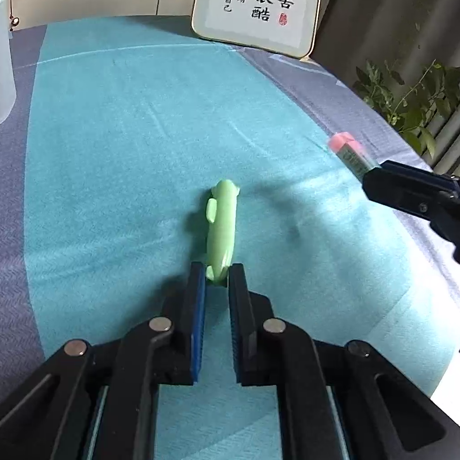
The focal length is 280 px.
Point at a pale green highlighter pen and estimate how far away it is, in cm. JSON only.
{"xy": [221, 230], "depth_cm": 13.6}
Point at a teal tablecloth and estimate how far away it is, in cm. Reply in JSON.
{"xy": [128, 110], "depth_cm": 20.0}
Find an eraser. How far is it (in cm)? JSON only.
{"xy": [349, 151], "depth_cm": 14.5}
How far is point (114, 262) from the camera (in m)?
0.12
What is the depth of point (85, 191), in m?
0.14
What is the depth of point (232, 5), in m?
0.32
